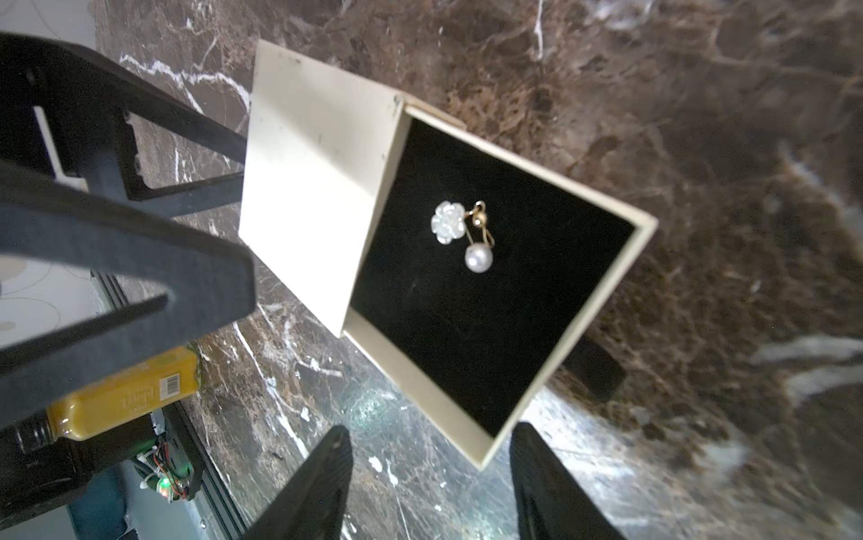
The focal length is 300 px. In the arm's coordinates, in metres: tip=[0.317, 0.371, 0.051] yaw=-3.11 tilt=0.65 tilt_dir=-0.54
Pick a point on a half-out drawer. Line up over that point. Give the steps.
Half-out drawer: at (621, 262)
Where the gripper would land: (479, 390)
Gap right in the image ≈ 0.047 m
Gap up in the image ≈ 0.056 m
Image right, in the arm's axes = (cos(yaw), sin(yaw)) = (cos(-3.11), sin(-3.11)) = (-1.000, -0.032)
Image up, in the arm's axes = (-sin(yaw), cos(yaw)) = (0.032, -1.000)
Move = gap right × image right + gap up × image up = 0.047 × (-1.000, -0.032) + 0.056 × (0.032, -1.000) = (-0.045, -0.058) m
Goal = tip + move = (0.317, 0.371) + (-0.045, -0.058) = (0.272, 0.313) m
Distance to move = √((-0.045)² + (-0.058)²) = 0.073 m
Lined up before moving (within 0.02 m)? 0.073 ≥ 0.02, so no
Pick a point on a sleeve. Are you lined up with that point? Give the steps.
Sleeve: at (309, 177)
Where the gripper would land: (479, 390)
Gap right in the image ≈ -0.050 m
Gap up in the image ≈ 0.079 m
Image right, in the arm's axes = (cos(yaw), sin(yaw)) = (cos(-3.11), sin(-3.11)) = (-1.000, -0.032)
Image up, in the arm's axes = (-sin(yaw), cos(yaw)) = (0.032, -1.000)
Move = gap right × image right + gap up × image up = -0.050 × (-1.000, -0.032) + 0.079 × (0.032, -1.000) = (0.053, -0.077) m
Goal = tip + move = (0.317, 0.371) + (0.053, -0.077) = (0.370, 0.294) m
Distance to move = √(0.053² + (-0.077)²) = 0.093 m
Lined up (within 0.02 m)? 0.093 ≥ 0.02, so no
